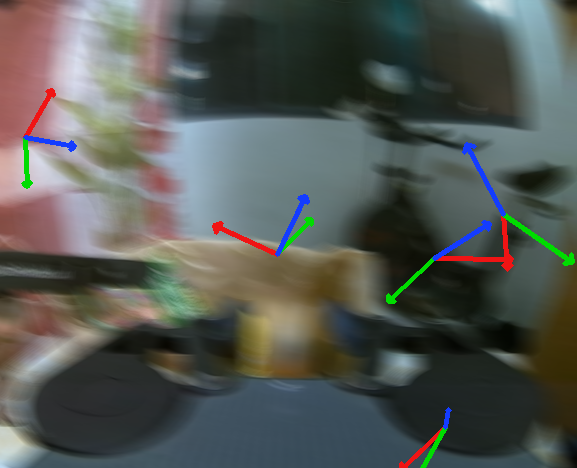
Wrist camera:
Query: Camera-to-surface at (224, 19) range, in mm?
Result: approx. 1057mm
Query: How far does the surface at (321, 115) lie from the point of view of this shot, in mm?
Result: approx. 1360mm
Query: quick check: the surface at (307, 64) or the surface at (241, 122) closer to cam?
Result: the surface at (241, 122)
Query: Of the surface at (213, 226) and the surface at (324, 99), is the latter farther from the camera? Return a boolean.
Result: true
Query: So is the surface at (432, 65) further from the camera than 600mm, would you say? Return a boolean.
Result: true
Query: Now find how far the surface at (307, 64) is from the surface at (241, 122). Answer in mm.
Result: approx. 635mm
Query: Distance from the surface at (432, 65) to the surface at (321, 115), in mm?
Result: approx. 768mm
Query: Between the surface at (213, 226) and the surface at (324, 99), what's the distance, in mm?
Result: approx. 978mm
